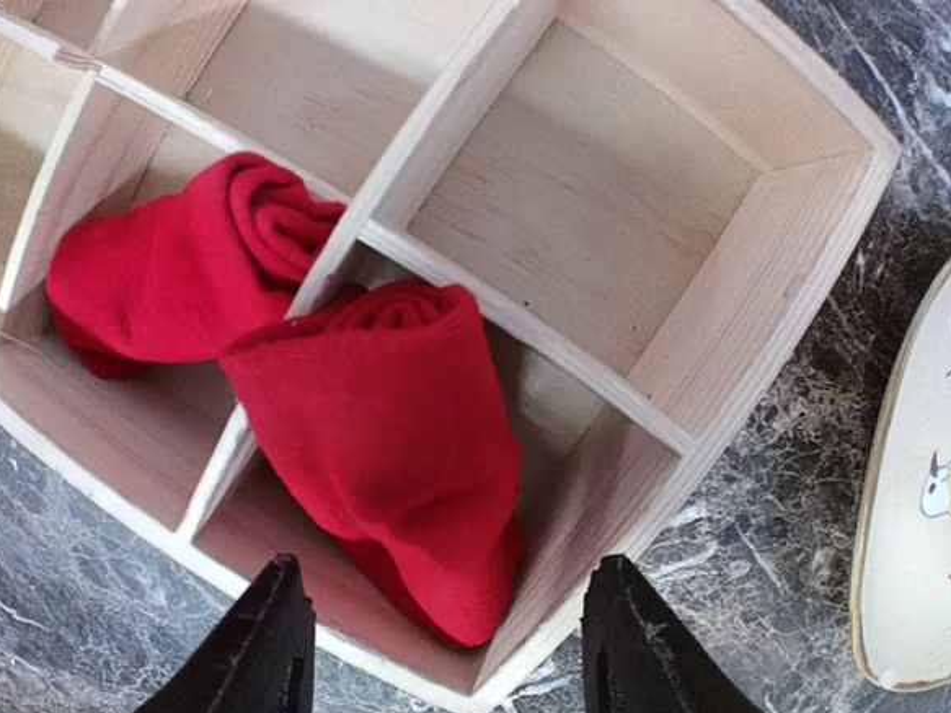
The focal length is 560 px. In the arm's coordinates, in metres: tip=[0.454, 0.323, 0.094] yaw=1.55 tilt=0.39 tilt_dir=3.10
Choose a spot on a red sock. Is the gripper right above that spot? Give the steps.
Red sock: at (371, 395)
Spot straight below the gripper: (450, 525)
Error right in the picture: about -0.013 m
Error up in the picture: about 0.027 m
Picture right, in the arm's axes = (cos(yaw), sin(yaw)) = (cos(1.55), sin(1.55)) = (0.021, 1.000)
Picture up, in the arm's axes = (-sin(yaw), cos(yaw)) = (-1.000, 0.021)
Move = error right * picture right + error up * picture up = -0.013 * (0.021, 1.000) + 0.027 * (-1.000, 0.021) = (-0.027, -0.012) m
New position = tip + move = (0.454, 0.323) + (-0.027, -0.012) = (0.427, 0.311) m
Length of the move = sqrt((-0.027)^2 + (-0.012)^2) = 0.030 m
Lined up (within 0.02 m)? 0.030 >= 0.02, so no
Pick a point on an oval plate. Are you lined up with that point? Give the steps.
Oval plate: at (919, 547)
Spot straight below the gripper: (450, 525)
Error right in the picture: about 0.176 m
Error up in the picture: about -0.042 m
Picture right, in the arm's axes = (cos(yaw), sin(yaw)) = (cos(1.55), sin(1.55)) = (0.021, 1.000)
Picture up, in the arm's axes = (-sin(yaw), cos(yaw)) = (-1.000, 0.021)
Move = error right * picture right + error up * picture up = 0.176 * (0.021, 1.000) + (-0.042) * (-1.000, 0.021) = (0.046, 0.175) m
New position = tip + move = (0.454, 0.323) + (0.046, 0.175) = (0.500, 0.498) m
Length of the move = sqrt(0.046^2 + 0.175^2) = 0.181 m
Lined up (within 0.02 m)? 0.181 >= 0.02, so no
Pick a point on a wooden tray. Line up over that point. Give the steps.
Wooden tray: at (650, 180)
Spot straight below the gripper: (450, 525)
Error right in the picture: about 0.054 m
Error up in the picture: about 0.072 m
Picture right, in the arm's axes = (cos(yaw), sin(yaw)) = (cos(1.55), sin(1.55)) = (0.021, 1.000)
Picture up, in the arm's axes = (-sin(yaw), cos(yaw)) = (-1.000, 0.021)
Move = error right * picture right + error up * picture up = 0.054 * (0.021, 1.000) + 0.072 * (-1.000, 0.021) = (-0.071, 0.056) m
New position = tip + move = (0.454, 0.323) + (-0.071, 0.056) = (0.383, 0.379) m
Length of the move = sqrt((-0.071)^2 + 0.056^2) = 0.090 m
Lined up before the move (within 0.02 m)? 0.090 >= 0.02, so no
